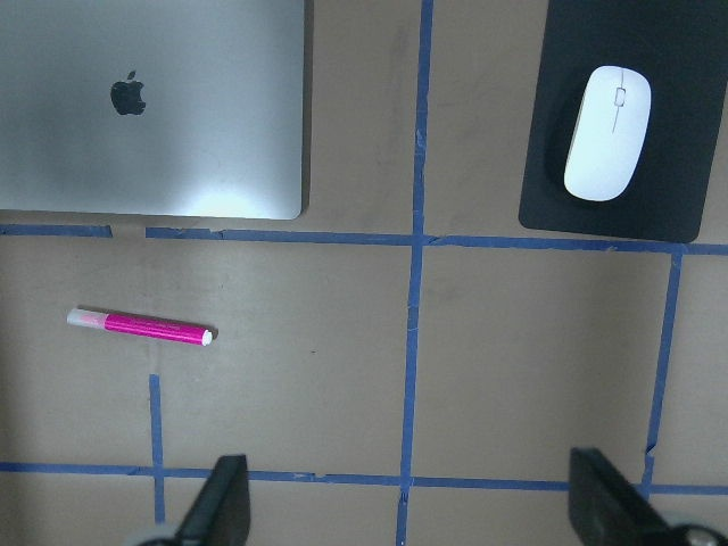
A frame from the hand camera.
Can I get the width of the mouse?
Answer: About 0.060 metres.
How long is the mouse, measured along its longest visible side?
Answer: About 0.113 metres.
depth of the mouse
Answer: About 0.441 metres.
